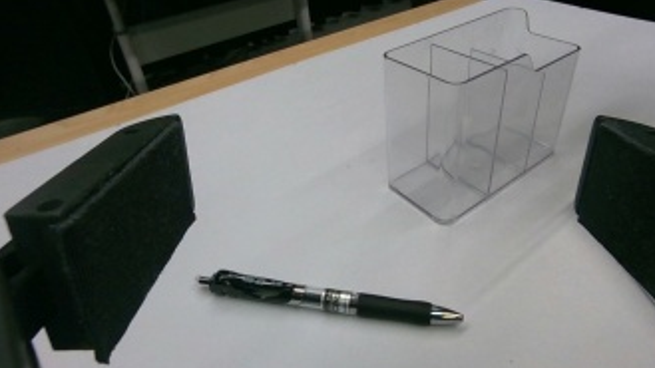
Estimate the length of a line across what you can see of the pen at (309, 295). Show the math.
True size ≈ 14.9 cm
Edges: (197, 278), (461, 320)
Size in the image = sqrt((461 - 197)^2 + (320 - 278)^2) = 267 px
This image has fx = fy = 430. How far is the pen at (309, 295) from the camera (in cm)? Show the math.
Distance from the camera = focal length * true size / size in the image = 430 * 14.9 / 267 = 24.0 cm
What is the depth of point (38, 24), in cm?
165.6
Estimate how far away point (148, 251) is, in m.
0.078
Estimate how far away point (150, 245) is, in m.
0.078
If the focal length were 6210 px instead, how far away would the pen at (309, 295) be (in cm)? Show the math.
Distance from the camera = focal length * true size / size in the image = 6210 * 14.9 / 267 = 346.6 cm
